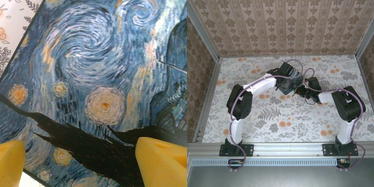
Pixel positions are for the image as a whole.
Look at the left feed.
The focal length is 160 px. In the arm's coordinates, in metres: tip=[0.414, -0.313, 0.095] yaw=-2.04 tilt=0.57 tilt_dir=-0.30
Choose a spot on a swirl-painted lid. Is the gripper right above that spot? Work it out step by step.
Swirl-painted lid: at (102, 70)
Spot straight below the gripper: (83, 142)
Gap right in the image: about 0.014 m
Gap up in the image: about 0.046 m
Image right, in the arm's axes = (cos(yaw), sin(yaw)) = (cos(-2.04), sin(-2.04)) = (-0.452, -0.892)
Image up, in the arm's axes = (-sin(yaw), cos(yaw)) = (0.892, -0.452)
Move = gap right * image right + gap up * image up = 0.014 * (-0.452, -0.892) + 0.046 * (0.892, -0.452) = (0.035, -0.033) m
Target = tip + move = (0.414, -0.313) + (0.035, -0.033) = (0.449, -0.346) m
Length of the move = sqrt(0.035^2 + (-0.033)^2) = 0.048 m
Lined up (within 0.02 m)? 0.048 >= 0.02, so no
